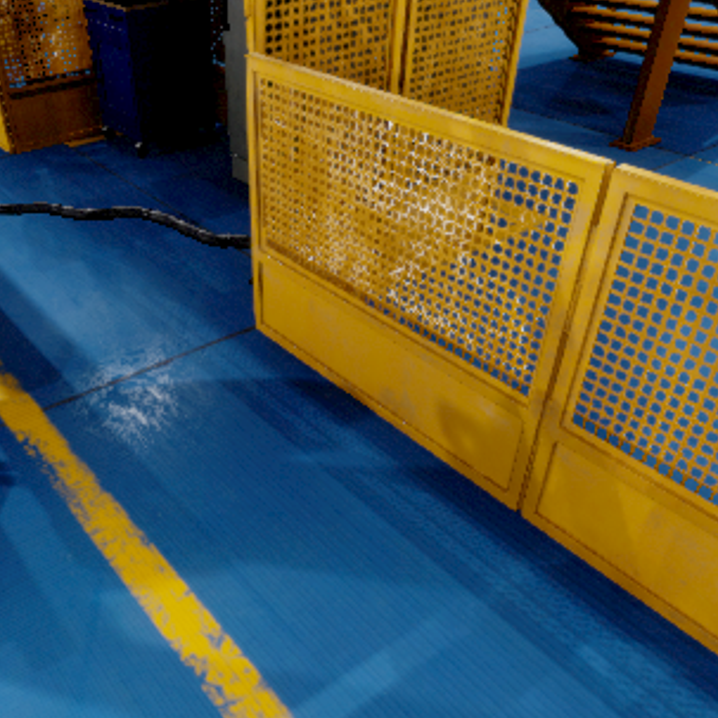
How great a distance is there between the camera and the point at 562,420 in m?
3.05

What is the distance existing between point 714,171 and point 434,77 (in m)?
3.21

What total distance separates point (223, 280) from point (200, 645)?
114 inches

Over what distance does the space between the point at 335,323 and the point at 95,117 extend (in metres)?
4.79

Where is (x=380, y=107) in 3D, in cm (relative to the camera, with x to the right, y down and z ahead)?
(6, -98, 322)

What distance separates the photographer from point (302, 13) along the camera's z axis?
3.93m

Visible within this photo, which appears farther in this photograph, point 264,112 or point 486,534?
point 264,112

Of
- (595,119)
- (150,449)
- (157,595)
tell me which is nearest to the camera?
(157,595)

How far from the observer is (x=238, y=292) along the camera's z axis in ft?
16.2

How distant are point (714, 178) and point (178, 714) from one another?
6.10 m

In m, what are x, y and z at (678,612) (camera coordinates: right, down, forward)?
(1.16, 0.95, 2.91)

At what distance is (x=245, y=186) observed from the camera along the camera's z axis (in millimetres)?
6488

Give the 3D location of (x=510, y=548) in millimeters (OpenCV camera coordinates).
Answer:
(610, 804, 3203)

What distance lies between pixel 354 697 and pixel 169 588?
2.81 ft

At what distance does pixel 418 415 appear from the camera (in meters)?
3.72

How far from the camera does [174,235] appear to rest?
5644 millimetres

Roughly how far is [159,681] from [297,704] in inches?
19.7

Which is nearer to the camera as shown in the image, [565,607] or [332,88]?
[565,607]

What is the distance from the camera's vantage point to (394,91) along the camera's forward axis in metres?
4.53

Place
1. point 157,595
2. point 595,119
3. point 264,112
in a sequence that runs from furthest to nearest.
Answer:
point 595,119 → point 264,112 → point 157,595

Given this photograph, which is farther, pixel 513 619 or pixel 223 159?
pixel 223 159

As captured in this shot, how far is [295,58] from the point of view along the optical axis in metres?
4.25

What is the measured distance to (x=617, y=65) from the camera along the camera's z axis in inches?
385
